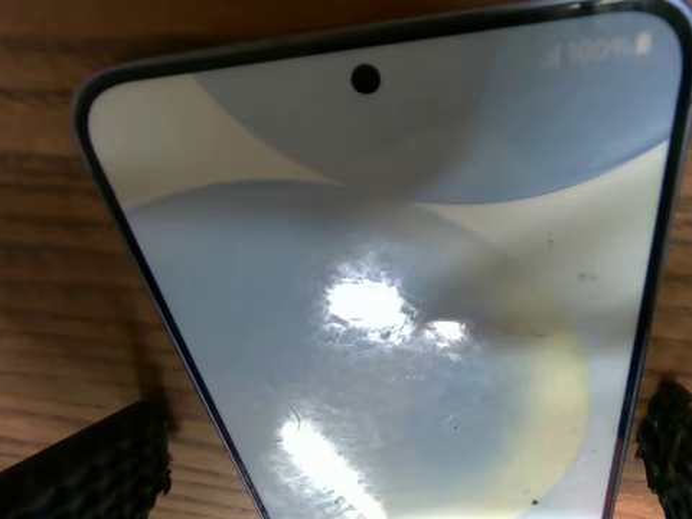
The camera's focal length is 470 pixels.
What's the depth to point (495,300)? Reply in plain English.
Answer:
75mm or so.
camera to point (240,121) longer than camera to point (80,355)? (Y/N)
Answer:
N.
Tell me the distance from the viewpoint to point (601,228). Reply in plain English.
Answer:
Depth: 66mm.
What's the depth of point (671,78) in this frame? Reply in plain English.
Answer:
Roughly 57mm from the viewpoint.
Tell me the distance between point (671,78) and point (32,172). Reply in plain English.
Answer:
Around 91mm.
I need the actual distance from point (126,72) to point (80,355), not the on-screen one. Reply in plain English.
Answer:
Close to 56mm.
